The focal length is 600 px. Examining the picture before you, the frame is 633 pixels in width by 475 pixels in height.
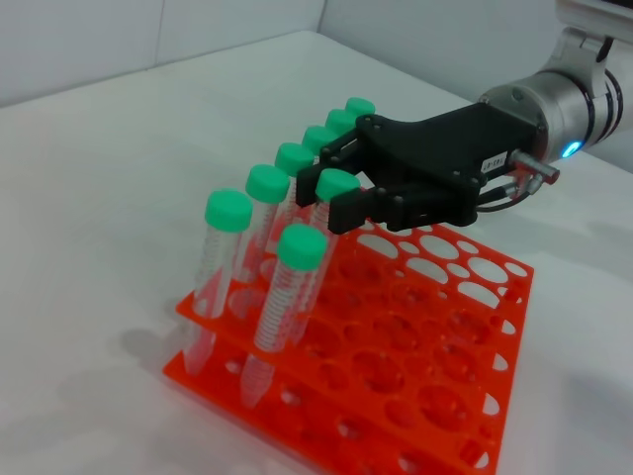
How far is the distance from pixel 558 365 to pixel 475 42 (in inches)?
22.81

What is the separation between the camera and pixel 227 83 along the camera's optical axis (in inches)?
26.85

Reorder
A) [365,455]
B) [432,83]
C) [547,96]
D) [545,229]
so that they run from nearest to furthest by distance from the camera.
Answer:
[365,455]
[547,96]
[545,229]
[432,83]

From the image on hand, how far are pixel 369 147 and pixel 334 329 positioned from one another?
0.333ft

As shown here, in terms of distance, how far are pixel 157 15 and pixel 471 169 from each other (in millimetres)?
425

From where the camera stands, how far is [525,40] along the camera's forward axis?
84.6 cm

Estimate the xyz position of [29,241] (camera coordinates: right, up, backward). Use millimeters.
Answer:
(-175, -1, -381)

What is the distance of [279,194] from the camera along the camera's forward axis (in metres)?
0.302

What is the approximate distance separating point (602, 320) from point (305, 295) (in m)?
0.327

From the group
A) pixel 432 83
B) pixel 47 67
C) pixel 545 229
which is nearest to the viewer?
pixel 47 67

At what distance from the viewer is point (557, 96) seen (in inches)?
14.51

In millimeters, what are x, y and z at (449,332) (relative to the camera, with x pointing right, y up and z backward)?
(82, -54, -354)

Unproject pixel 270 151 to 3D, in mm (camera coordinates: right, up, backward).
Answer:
(-38, 86, -579)

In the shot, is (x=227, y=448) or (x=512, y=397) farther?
(x=512, y=397)

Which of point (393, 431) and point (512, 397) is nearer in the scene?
point (393, 431)

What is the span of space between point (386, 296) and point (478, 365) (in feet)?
0.212

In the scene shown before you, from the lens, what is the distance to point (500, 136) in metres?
0.347

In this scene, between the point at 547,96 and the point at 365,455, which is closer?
the point at 365,455

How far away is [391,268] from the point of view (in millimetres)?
388

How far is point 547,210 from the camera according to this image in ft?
2.154

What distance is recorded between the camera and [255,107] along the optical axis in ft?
2.146

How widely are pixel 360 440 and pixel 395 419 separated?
0.040 meters

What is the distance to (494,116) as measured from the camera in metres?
0.365
